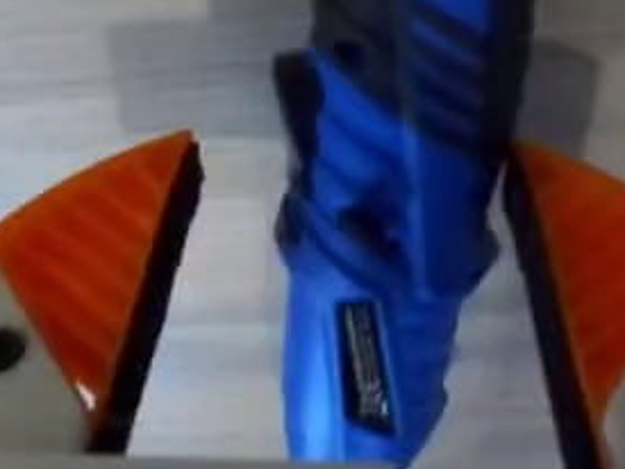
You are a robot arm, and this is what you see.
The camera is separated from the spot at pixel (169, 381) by 11.6 inches.
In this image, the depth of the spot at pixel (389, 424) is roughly 8.6 inches.
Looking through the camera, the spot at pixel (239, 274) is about 10.2 inches away.
